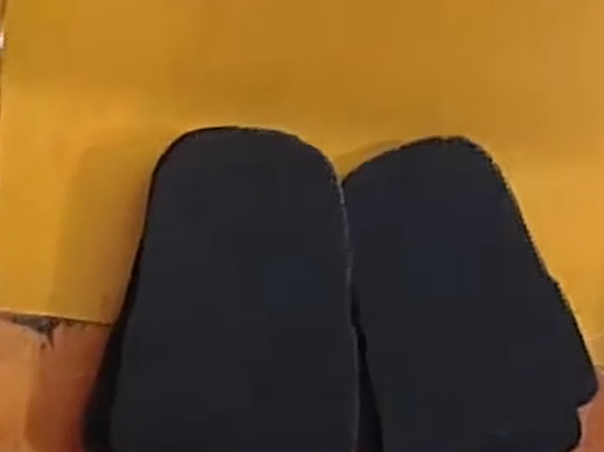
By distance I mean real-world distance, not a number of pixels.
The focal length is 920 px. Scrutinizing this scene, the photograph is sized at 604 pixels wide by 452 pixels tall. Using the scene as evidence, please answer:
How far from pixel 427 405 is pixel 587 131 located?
0.139 meters

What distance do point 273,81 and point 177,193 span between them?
2.62 inches

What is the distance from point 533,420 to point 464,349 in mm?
47

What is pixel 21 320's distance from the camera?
408 millimetres

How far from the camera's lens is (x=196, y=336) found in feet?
1.276

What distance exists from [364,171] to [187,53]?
9.0cm

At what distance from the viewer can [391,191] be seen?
15.88 inches

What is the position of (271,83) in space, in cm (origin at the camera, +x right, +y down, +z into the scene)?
(-1.3, -6.0, 40.9)

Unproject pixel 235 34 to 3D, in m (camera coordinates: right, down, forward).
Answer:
(-0.028, -0.080, 0.408)

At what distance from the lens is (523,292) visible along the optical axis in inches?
16.17

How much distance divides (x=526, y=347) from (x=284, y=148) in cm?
14.0

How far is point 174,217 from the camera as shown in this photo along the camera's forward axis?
15.16 inches

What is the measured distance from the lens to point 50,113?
404 mm

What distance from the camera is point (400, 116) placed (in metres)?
0.407

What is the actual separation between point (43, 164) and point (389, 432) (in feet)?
0.623

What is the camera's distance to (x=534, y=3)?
0.410 meters

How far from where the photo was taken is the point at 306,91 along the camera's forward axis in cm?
40.9

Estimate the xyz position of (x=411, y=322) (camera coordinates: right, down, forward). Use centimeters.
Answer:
(4.9, 4.3, 40.7)
